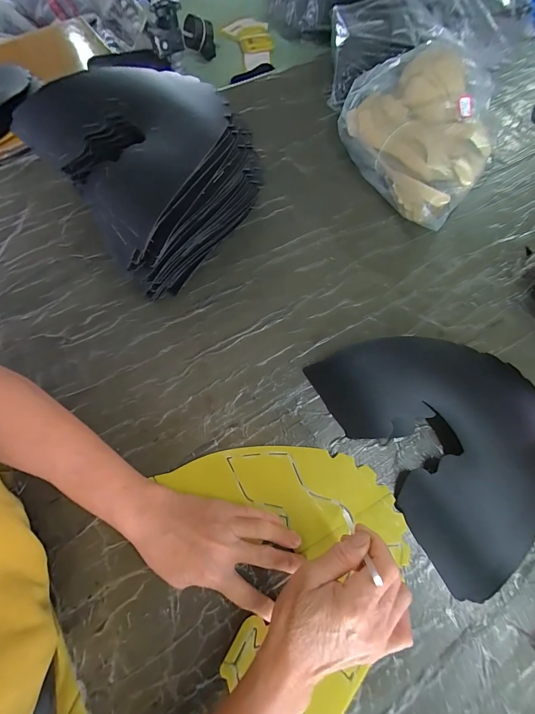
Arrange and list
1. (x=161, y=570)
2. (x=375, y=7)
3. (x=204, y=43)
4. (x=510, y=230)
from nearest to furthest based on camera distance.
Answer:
(x=161, y=570) < (x=510, y=230) < (x=375, y=7) < (x=204, y=43)

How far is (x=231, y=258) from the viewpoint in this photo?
45.8 centimetres

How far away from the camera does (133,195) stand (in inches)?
13.21

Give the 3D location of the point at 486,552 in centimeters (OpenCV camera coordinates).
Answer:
(21.3, 19.0, 30.6)

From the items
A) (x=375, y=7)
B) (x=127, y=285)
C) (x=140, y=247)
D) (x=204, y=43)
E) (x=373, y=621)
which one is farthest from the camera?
(x=204, y=43)

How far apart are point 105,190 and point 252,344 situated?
234 mm

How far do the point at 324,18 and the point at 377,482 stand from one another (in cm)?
90.2

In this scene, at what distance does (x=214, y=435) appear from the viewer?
0.363m

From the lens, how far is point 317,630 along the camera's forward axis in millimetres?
225

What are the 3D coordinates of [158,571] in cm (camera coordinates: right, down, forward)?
(-9.7, 19.0, 28.0)

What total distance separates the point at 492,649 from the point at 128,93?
27.47 inches

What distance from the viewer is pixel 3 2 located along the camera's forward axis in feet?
2.737

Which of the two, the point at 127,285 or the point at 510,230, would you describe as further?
the point at 510,230

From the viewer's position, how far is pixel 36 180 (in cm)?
49.0

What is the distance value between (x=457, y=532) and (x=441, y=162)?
46.8 cm

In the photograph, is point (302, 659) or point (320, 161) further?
point (320, 161)

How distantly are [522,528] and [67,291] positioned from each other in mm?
589

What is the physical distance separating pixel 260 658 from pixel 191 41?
3.277ft

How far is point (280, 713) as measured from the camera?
22.1 cm

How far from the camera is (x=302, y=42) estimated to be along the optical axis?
27.46 inches

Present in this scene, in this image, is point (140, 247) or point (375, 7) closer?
point (140, 247)

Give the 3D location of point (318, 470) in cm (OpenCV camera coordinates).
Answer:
(5.6, 12.6, 35.0)

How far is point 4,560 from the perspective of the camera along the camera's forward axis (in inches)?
9.16
